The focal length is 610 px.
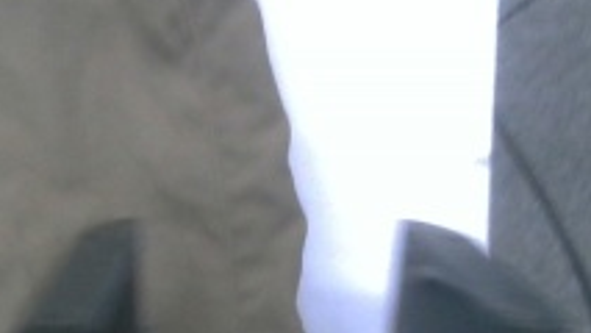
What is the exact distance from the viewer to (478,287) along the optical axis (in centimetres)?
8.1

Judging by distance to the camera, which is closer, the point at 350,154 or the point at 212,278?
the point at 212,278

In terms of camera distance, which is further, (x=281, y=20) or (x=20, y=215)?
(x=281, y=20)

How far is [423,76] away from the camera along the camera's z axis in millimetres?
152

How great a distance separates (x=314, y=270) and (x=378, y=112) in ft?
0.139

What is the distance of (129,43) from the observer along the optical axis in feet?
0.476

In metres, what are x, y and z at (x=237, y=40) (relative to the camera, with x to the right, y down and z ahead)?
(-0.014, -0.030, 0.145)

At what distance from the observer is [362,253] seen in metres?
0.138

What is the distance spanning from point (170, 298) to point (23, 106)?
6.2 centimetres

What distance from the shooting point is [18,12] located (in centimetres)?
14.6

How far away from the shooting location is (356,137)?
14.6cm

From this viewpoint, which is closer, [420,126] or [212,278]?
[212,278]

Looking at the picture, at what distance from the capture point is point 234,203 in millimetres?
127

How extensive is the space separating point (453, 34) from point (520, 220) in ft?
2.495

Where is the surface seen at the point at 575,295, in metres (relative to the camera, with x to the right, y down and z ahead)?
(0.367, 0.173, 0.839)

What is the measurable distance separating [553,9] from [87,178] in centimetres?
95.4

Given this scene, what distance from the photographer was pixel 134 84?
0.463 feet

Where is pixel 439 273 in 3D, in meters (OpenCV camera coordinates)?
(0.020, 0.015, 0.086)

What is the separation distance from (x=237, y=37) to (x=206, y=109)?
21mm

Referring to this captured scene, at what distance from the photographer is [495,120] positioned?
0.900 m

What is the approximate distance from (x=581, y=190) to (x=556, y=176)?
37 mm
